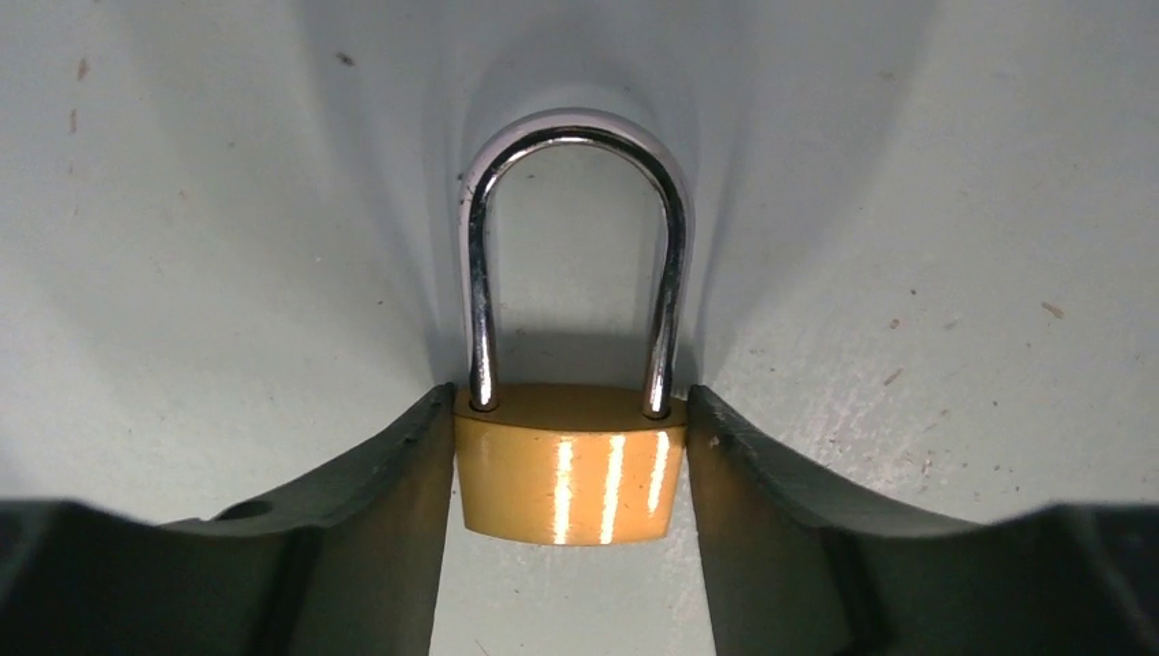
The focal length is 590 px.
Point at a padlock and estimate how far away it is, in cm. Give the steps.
Position in the image: (569, 450)
Endpoints: (466, 325), (677, 330)
Apparent size = sqrt((677 - 466)^2 + (330 - 325)^2) = 211 px
Physical size ≈ 4.6 cm
Distance from the camera = focal length * physical size / apparent size = 590 * 4.6 / 211 = 12.9 cm
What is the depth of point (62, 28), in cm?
9.9
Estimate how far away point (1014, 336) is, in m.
0.140
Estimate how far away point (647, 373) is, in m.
0.138
